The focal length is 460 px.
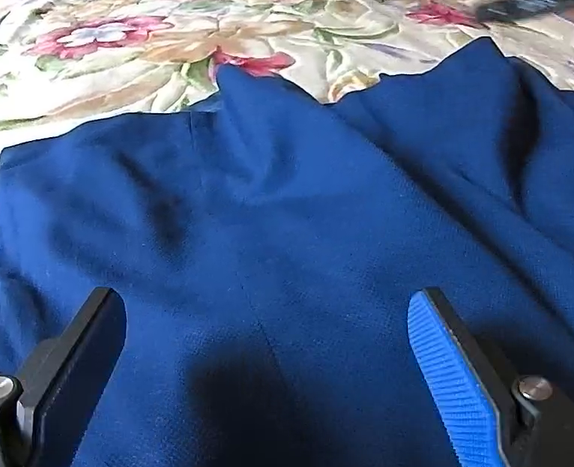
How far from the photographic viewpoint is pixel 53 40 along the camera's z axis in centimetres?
53.7

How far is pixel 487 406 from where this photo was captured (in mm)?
74

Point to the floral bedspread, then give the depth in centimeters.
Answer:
(128, 49), 49.3 centimeters

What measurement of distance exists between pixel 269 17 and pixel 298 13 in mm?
47

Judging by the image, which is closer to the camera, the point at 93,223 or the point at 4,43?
the point at 93,223

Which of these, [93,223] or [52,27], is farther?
[52,27]

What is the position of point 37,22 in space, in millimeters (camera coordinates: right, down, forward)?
(-406, -335, 618)

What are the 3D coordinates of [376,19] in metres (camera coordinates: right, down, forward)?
(0.131, -0.302, 0.603)

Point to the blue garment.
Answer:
(315, 230)

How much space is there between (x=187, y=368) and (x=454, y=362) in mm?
84

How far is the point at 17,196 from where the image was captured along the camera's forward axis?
221 mm

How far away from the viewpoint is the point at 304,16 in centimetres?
60.1

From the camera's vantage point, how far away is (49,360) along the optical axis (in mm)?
82

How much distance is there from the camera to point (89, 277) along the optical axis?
17.5 centimetres

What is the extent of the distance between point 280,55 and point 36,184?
330mm

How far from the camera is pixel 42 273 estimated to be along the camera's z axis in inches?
7.00

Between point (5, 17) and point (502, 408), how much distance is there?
0.908m

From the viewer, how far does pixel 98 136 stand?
0.880 ft
